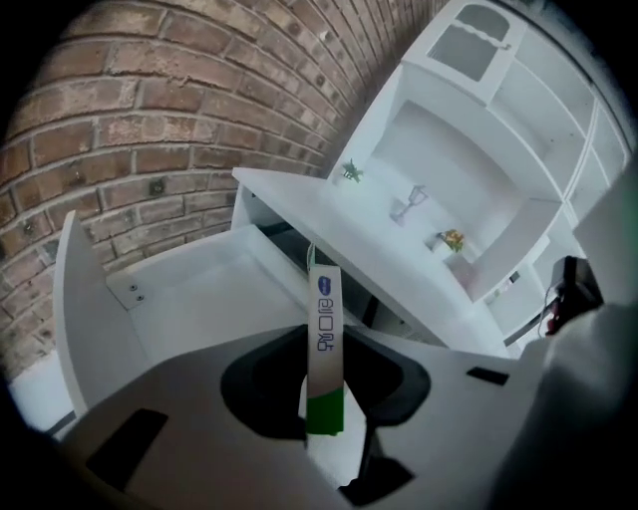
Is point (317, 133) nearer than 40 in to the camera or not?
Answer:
Yes
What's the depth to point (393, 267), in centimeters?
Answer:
23.9 cm
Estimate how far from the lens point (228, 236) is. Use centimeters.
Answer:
27.3 cm
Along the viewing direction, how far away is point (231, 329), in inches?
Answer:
8.7 in
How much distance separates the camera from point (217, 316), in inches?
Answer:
8.8 in
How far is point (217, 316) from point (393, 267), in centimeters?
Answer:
31.5 cm
